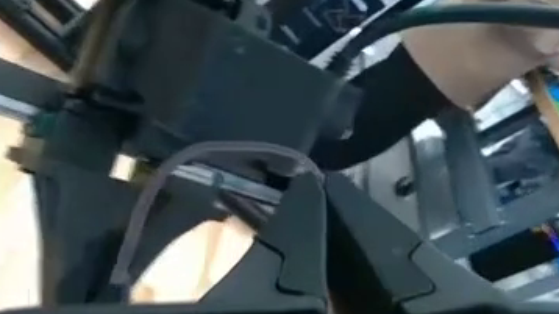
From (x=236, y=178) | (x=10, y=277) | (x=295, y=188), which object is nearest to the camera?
(x=295, y=188)

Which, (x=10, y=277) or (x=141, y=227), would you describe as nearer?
(x=141, y=227)

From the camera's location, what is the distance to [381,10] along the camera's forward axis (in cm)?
187.7

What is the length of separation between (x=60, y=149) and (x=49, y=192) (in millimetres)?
17

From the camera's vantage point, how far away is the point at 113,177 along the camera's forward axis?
0.603 feet

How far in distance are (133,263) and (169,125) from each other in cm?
6.5

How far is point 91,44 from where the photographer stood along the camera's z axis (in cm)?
17.9

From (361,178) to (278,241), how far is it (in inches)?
98.53

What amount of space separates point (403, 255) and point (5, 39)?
1.547ft

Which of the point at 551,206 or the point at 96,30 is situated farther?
the point at 551,206

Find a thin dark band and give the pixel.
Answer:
(233,147)

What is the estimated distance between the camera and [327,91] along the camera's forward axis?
152 mm

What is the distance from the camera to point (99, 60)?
171 millimetres

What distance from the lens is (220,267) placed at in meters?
0.516

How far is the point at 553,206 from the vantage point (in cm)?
141.1

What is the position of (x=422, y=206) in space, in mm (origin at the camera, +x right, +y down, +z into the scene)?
(522, 179, 1882)

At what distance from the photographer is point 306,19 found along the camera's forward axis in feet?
6.485

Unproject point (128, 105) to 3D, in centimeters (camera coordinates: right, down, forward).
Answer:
(-5.0, -1.7, 16.9)
